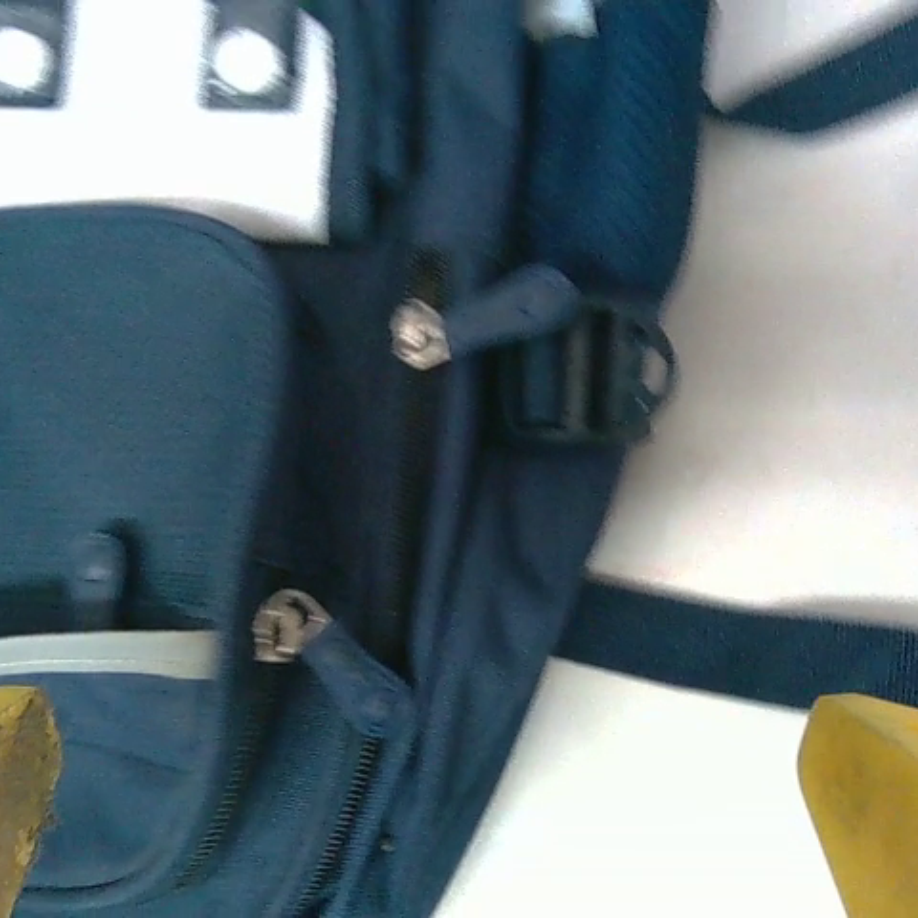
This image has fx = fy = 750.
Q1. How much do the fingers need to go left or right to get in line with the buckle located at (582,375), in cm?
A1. right by 3.2 centimeters

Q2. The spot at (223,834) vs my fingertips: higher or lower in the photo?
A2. lower

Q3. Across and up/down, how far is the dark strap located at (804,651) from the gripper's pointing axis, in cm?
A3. right by 9.6 centimeters; down by 5.6 centimeters

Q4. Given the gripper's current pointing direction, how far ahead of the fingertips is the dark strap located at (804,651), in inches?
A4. 3.1 inches

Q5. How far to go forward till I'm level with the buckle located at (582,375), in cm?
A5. 7.9 centimeters

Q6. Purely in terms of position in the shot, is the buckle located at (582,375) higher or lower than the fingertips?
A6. higher

